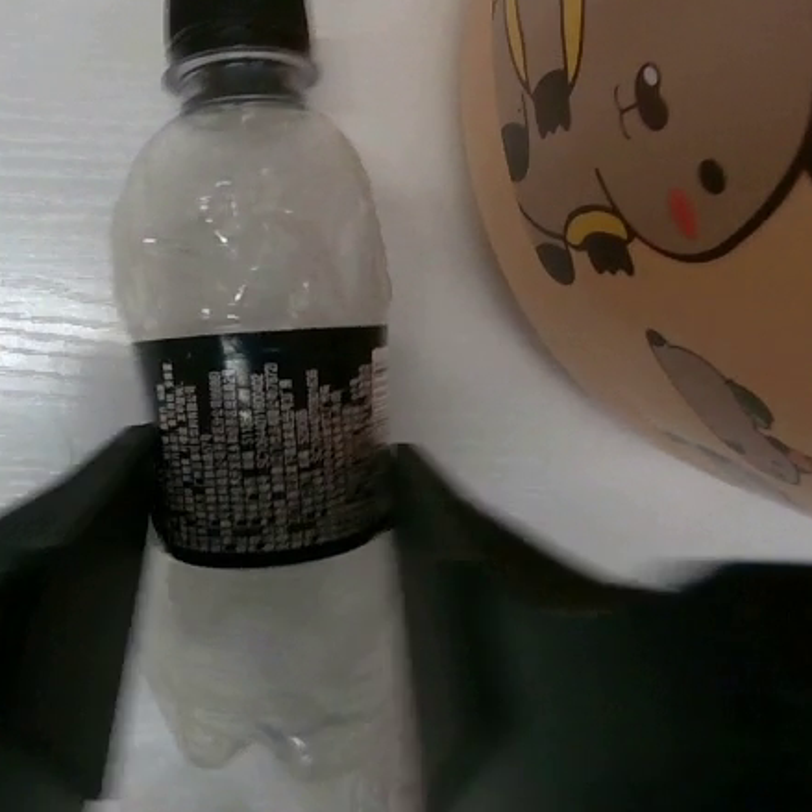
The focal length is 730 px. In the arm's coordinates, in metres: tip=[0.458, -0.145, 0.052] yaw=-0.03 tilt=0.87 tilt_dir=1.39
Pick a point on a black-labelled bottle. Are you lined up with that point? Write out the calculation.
Black-labelled bottle: at (265, 463)
Spot straight below the gripper: (272, 456)
Offset right in the picture ≈ -0.004 m
Offset up in the picture ≈ 0.002 m
Picture right, in the arm's axes = (cos(yaw), sin(yaw)) = (cos(-0.03), sin(-0.03)) = (1.000, -0.030)
Picture up, in the arm's axes = (-sin(yaw), cos(yaw)) = (0.030, 1.000)
Move = offset right · picture right + offset up · picture up = -0.004 · (1.000, -0.030) + 0.002 · (0.030, 1.000) = (-0.004, 0.002) m
Goal = tip + move = (0.458, -0.145) + (-0.004, 0.002) = (0.454, -0.143) m
Distance to move = √((-0.004)² + 0.002²) = 0.004 m
Lined up (within 0.02 m)? 0.004 < 0.02, so yes
